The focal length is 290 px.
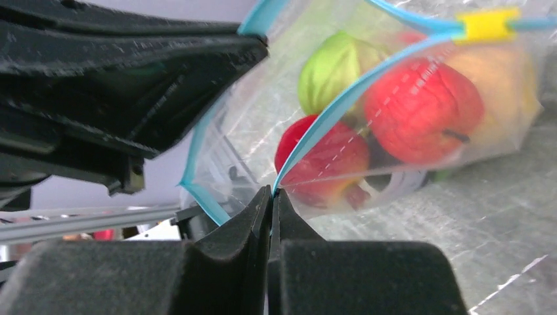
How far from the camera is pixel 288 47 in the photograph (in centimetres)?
46.6

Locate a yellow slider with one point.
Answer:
(486, 25)

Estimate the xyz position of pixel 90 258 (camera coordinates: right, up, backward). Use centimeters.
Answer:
(-2.2, -1.2, -3.2)

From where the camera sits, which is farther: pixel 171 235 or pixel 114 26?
pixel 171 235

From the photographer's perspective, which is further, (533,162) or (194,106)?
(533,162)

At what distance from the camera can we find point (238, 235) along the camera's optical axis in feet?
0.27

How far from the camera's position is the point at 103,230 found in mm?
649

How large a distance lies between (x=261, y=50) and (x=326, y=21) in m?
0.31

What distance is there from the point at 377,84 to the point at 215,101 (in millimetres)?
104

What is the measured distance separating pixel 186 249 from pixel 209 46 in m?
0.11

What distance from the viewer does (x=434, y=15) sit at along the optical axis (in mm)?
300

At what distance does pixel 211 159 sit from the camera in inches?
25.77

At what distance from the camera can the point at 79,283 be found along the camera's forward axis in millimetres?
30

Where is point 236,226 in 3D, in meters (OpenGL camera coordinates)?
(-0.015, -0.022, -0.090)

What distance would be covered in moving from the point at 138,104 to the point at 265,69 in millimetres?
397

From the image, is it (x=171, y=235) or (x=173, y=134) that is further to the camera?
(x=171, y=235)

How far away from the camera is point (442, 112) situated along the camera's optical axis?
0.17m

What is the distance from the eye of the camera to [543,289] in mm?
235
